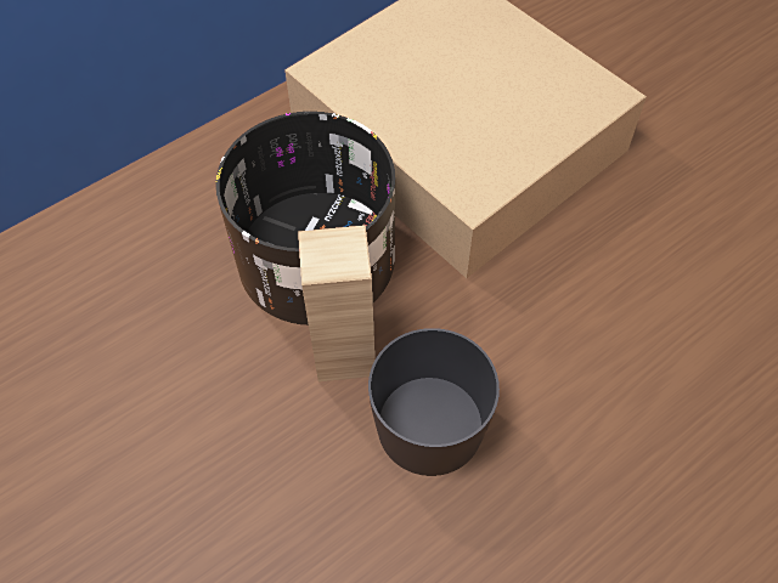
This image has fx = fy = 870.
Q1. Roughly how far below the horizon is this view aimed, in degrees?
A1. 58°

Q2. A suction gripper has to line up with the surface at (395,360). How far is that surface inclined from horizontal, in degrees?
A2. 86°

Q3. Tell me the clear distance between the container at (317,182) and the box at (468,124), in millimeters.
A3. 10mm

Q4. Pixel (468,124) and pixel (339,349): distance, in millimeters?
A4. 186mm

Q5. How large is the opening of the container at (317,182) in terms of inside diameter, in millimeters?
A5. 106mm

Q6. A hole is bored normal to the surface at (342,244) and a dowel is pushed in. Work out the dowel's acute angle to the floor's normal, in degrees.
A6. 0°

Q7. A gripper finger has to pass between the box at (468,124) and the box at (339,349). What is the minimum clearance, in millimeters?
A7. 75mm

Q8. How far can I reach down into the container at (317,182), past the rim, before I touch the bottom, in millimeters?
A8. 82mm

